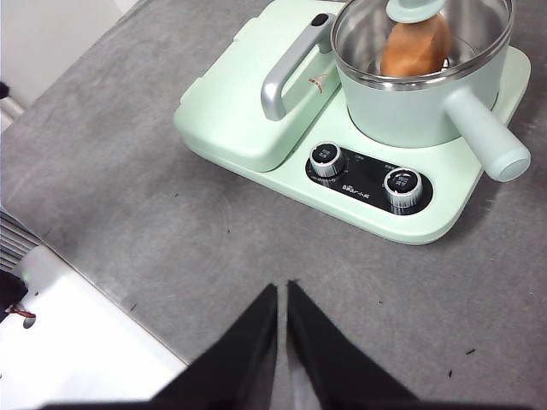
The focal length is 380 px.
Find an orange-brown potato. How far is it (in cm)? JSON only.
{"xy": [416, 50], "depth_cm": 34.9}
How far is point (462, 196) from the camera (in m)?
0.348
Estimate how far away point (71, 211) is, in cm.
58.3
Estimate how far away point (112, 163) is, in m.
0.613
